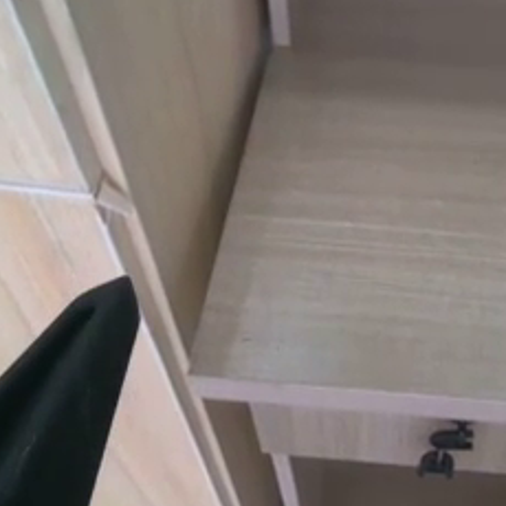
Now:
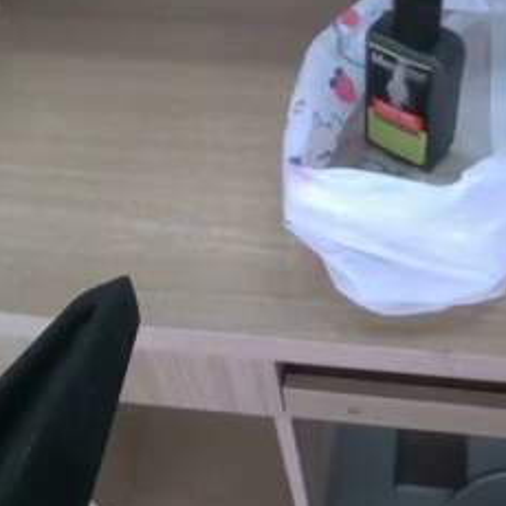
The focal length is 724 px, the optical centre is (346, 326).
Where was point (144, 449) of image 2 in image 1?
[329, 490]
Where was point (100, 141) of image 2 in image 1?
[456, 197]
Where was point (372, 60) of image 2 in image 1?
out of view
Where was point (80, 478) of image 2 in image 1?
on the gripper
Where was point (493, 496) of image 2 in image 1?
out of view
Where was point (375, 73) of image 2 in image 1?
out of view
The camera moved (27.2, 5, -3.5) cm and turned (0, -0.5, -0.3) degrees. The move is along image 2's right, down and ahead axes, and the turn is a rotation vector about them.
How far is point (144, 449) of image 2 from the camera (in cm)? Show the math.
Match in image 1: (329, 490)
Lens distortion: small
Without the rotation = (329, 490) rotated by (0, 0.5, 0.3) degrees = (334, 490)
Parallax in x = 334 - 144 = 190 px
Pixels from centre = 334 - 346 = -12 px
Depth = (focal length * move right - pixels from centre * move ahead) / parallax = (724 * 27.2 - (-12) * (-3.5)) / 190 = (19692.8 - 42) / 190 = 19650.8 / 190 = 103.4 cm
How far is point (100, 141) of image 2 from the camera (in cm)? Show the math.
Match in image 1: (456, 197)
Lens distortion: small
Without the rotation = (456, 197) rotated by (0, 0.5, 0.3) degrees = (463, 197)
Parallax in x = 463 - 100 = 363 px
Pixels from centre = 463 - 346 = 117 px
Depth = (focal length * move right - pixels from centre * move ahead) / parallax = (724 * 27.2 - 117 * (-3.5)) / 363 = (19692.8 - (-409.5)) / 363 = 20102.3 / 363 = 55.4 cm
